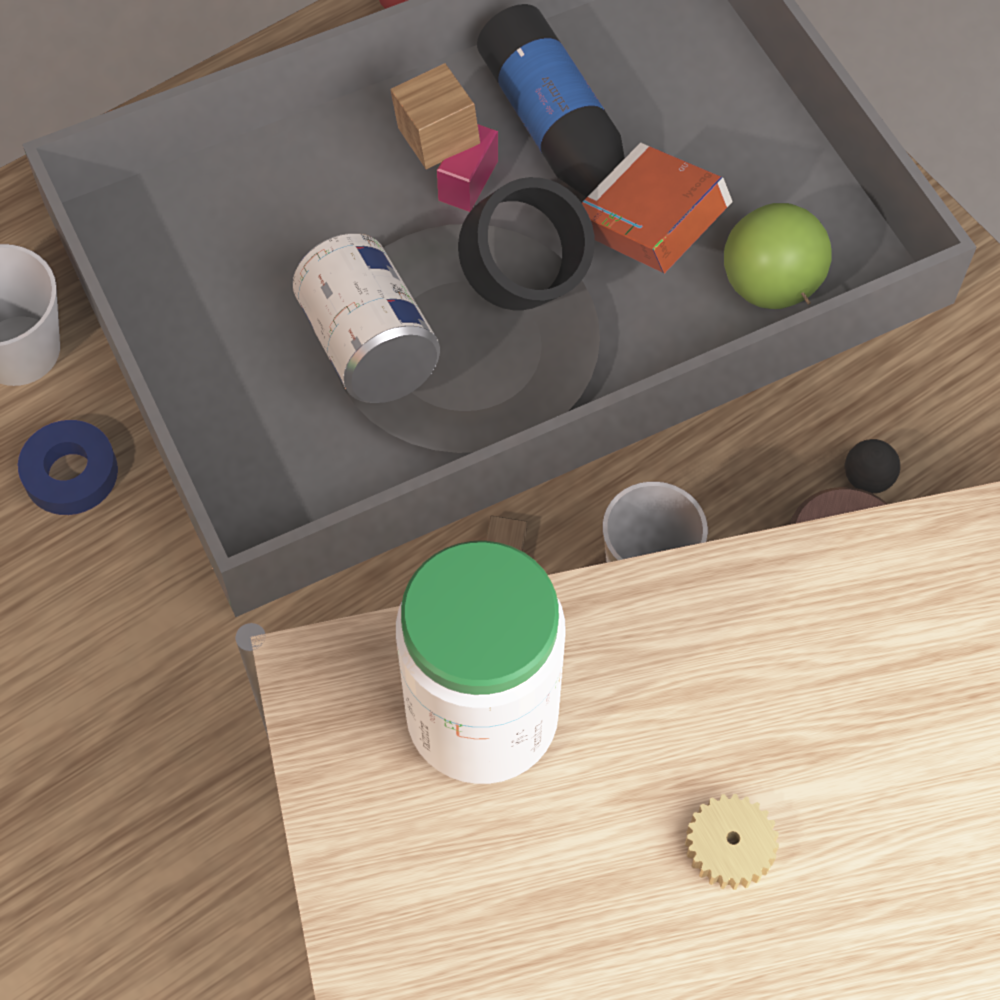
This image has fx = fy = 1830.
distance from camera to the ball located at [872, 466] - 4.3 feet.
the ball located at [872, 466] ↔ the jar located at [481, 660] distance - 1.9 feet.
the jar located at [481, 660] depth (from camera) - 2.6 feet.
